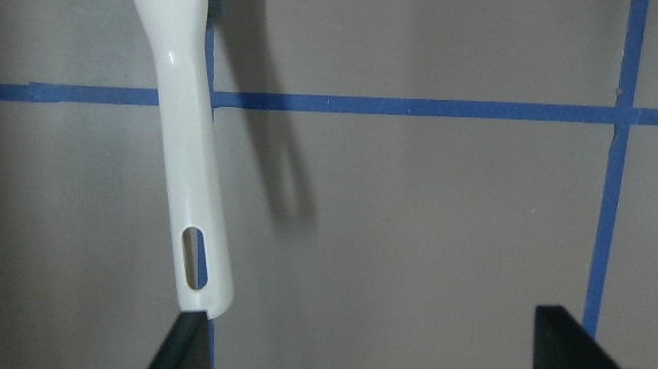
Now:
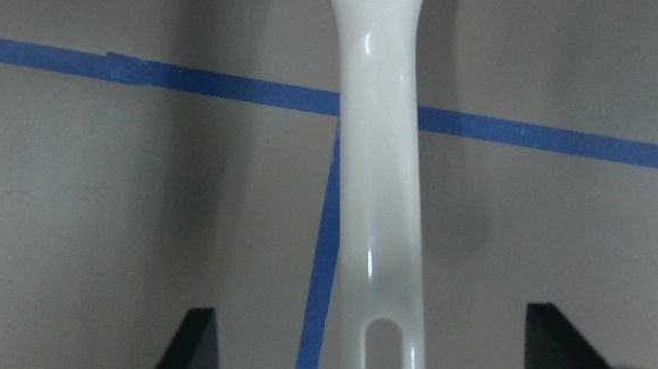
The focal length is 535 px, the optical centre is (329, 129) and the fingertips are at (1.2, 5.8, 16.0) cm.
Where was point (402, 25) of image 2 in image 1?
[189, 42]
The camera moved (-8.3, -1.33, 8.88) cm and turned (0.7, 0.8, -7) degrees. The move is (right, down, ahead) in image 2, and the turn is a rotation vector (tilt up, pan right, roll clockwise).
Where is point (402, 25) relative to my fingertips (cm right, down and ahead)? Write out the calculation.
Same point in image 1: (189, 42)
Lens distortion: small
Without the rotation = (189, 42) rotated by (-0.7, -0.8, 7) degrees = (193, 31)
Parallax in x = 193 - 402 = -209 px
Pixels from centre = 193 - 329 = -136 px
Depth = (focal length × move right - pixels from centre × move ahead) / parallax = (535 × (-8.3) - (-136) × 8.88) / (-209) = (-4440.5 - (-1207.68)) / (-209) = -3232.82 / (-209) = 15.5 cm
Right of the camera = (x - centre x) × depth / focal length = (402 - 329) × 15.5 / 535 = 2.1 cm
Down from the camera = (y - centre y) × depth / focal length = (25 - 129) × 15.5 / 535 = -3.0 cm
Offset = (right, down, depth) - fingertips = (2.1, -3.0, 15.5) - (1.2, 5.8, 16.0) = (0.9, -8.8, -0.5) cm
Would the fingertips close on that exact spot? no
